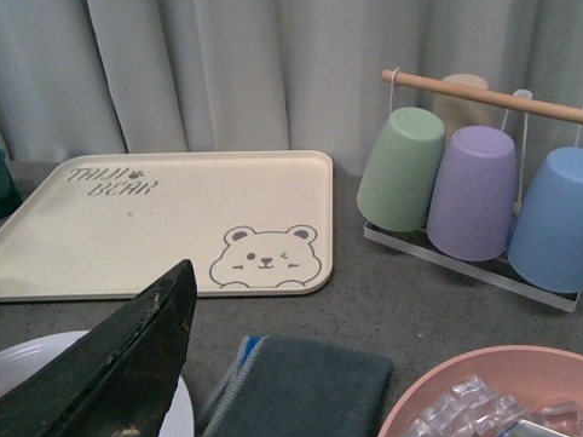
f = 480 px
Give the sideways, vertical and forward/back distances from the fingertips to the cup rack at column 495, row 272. 5.5 inches to the right; 10.3 inches down; 11.2 inches forward
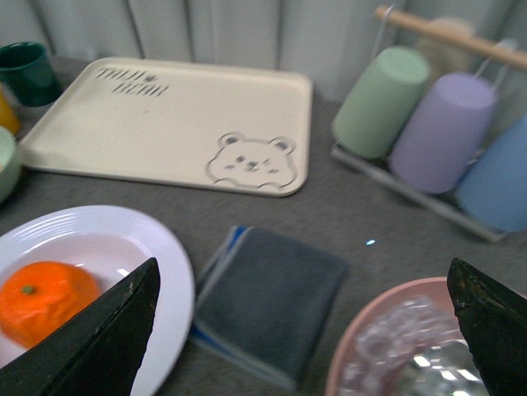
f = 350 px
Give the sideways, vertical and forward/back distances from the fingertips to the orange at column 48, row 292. 7.5 inches to the left; 5.8 inches down; 5.0 inches forward
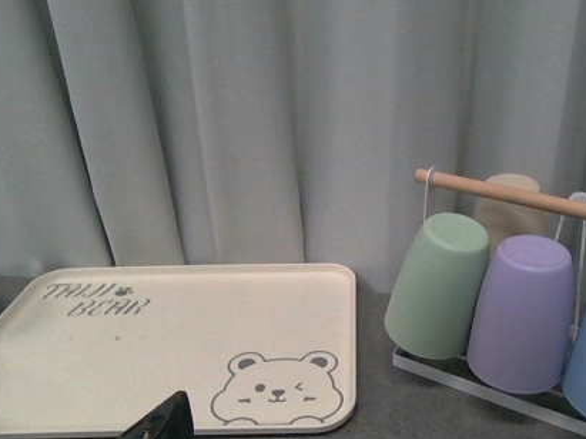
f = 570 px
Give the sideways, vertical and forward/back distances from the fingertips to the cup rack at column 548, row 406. 5.6 inches to the right; 10.3 inches down; 11.2 inches forward
